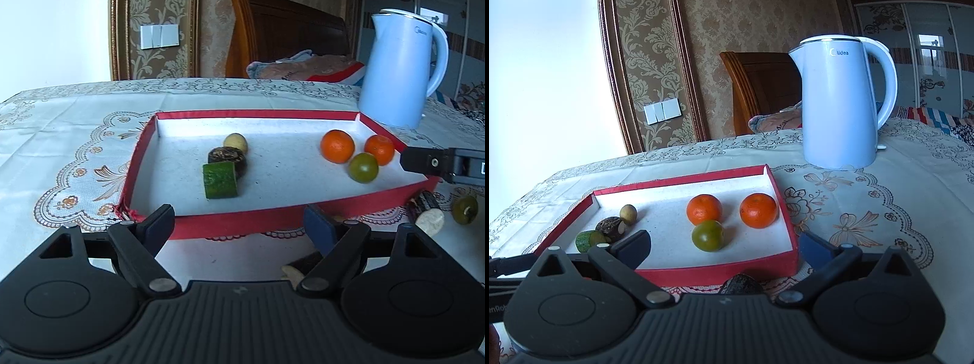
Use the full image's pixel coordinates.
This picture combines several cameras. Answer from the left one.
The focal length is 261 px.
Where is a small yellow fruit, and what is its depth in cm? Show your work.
Location: (235, 142)
Opposite edges: (225, 137), (248, 146)
Span in the image = sqrt((248 - 225)^2 + (146 - 137)^2) = 25 px
Real span: about 2.7 cm
Depth = focal length * real span / span in the image = 261 * 2.7 / 25 = 28.2 cm
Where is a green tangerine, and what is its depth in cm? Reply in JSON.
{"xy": [364, 167], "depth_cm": 25.3}
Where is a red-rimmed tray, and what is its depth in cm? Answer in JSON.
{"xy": [242, 220], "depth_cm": 18.2}
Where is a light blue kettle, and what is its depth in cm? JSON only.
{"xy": [400, 71], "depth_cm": 41.4}
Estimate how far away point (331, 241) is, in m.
0.097
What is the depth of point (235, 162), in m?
0.253
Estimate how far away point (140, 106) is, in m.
0.446
